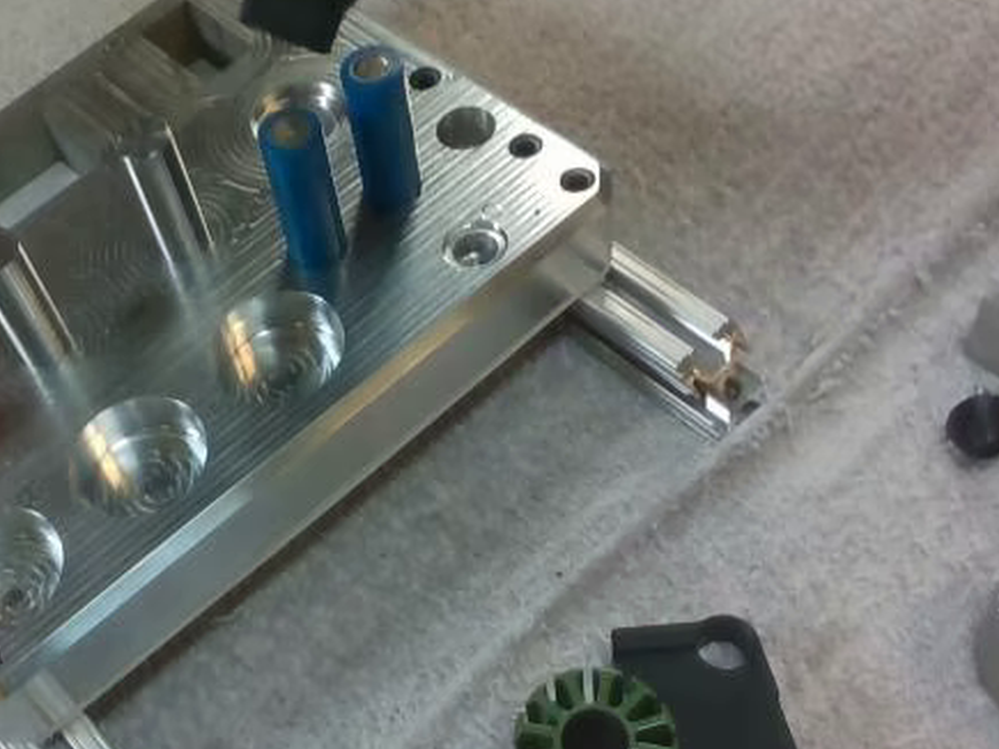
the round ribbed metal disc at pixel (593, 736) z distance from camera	346 mm
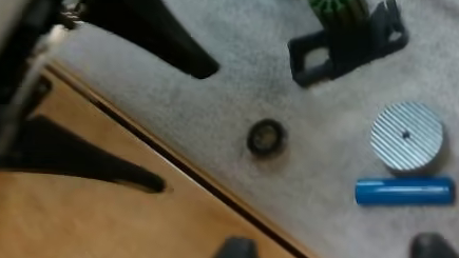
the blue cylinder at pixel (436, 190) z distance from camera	420 mm
